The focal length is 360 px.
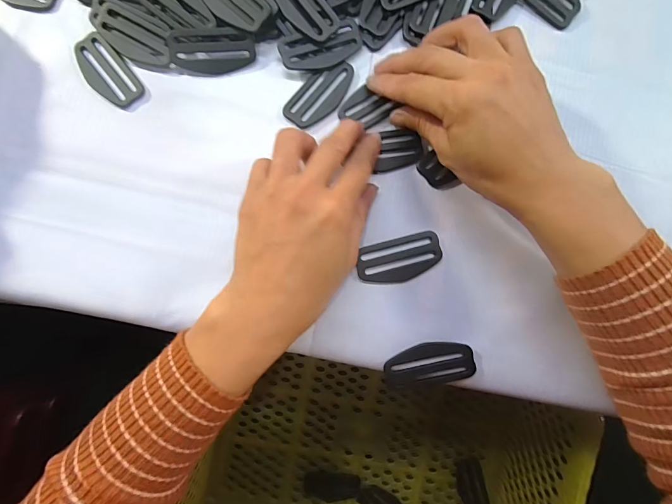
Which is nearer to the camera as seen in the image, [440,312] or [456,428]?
[440,312]

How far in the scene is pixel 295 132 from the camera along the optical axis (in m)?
0.214

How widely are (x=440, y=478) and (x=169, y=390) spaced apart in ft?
1.128

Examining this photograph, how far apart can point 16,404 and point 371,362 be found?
45.5 centimetres

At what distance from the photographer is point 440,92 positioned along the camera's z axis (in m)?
0.201

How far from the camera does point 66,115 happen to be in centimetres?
25.8

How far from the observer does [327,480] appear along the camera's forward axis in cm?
41.5

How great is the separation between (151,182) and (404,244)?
18.5cm

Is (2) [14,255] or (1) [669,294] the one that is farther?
(2) [14,255]

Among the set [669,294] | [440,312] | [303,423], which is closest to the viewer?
[669,294]

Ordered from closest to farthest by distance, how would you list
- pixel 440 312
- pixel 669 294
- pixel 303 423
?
pixel 669 294 < pixel 440 312 < pixel 303 423

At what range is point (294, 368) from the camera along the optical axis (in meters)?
0.395

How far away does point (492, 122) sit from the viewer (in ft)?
0.620

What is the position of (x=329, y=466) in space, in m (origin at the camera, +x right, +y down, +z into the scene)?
(-0.007, 0.233, 0.410)

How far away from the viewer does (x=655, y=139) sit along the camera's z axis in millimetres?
260

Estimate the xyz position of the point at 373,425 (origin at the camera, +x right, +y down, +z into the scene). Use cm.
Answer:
(4.0, 18.7, 40.8)

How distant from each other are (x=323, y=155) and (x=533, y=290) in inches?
6.63

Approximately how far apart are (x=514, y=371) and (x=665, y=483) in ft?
0.314

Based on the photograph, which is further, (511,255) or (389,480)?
(389,480)

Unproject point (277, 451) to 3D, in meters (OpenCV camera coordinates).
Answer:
(-0.064, 0.215, 0.409)

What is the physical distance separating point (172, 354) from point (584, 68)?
34.3cm

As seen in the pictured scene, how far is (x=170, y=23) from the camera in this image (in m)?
0.252

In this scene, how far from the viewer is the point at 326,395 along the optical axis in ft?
1.314
